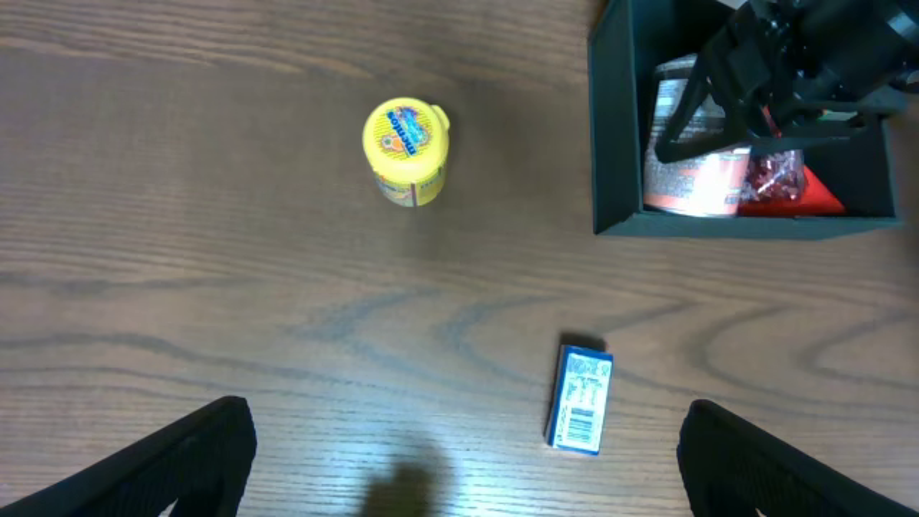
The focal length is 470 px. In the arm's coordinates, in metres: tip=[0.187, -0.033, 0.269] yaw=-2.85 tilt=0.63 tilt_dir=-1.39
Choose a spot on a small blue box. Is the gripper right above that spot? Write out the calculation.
Small blue box: pixel (585, 365)
Spot straight below the gripper: (432, 358)
Offset right in the image ≈ 0.115 m
Offset up in the image ≈ -0.003 m
Image right, in the arm's axes = (cos(yaw), sin(yaw)) = (cos(-2.85), sin(-2.85)) = (-0.958, -0.287)
Image up, in the arm's axes = (-sin(yaw), cos(yaw)) = (0.287, -0.958)
Move = offset right × image right + offset up × image up = 0.115 × (-0.958, -0.287) + (-0.003) × (0.287, -0.958) = (-0.111, -0.030) m
New position = tip + move = (0.187, -0.033) + (-0.111, -0.030) = (0.076, -0.063) m
Length of the move = √((-0.111)² + (-0.030)²) = 0.115 m
Lined up (within 0.02 m)? 0.115 ≥ 0.02, so no
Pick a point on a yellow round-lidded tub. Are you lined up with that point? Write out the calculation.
Yellow round-lidded tub: pixel (407, 138)
Spot straight below the gripper: (432, 358)
Offset right in the image ≈ -0.021 m
Offset up in the image ≈ 0.143 m
Image right, in the arm's axes = (cos(yaw), sin(yaw)) = (cos(-2.85), sin(-2.85)) = (-0.958, -0.287)
Image up, in the arm's axes = (-sin(yaw), cos(yaw)) = (0.287, -0.958)
Move = offset right × image right + offset up × image up = -0.021 × (-0.958, -0.287) + 0.143 × (0.287, -0.958) = (0.061, -0.131) m
New position = tip + move = (0.187, -0.033) + (0.061, -0.131) = (0.248, -0.164) m
Length of the move = √(0.061² + (-0.131)²) = 0.145 m
Lined up (within 0.02 m)? 0.145 ≥ 0.02, so no
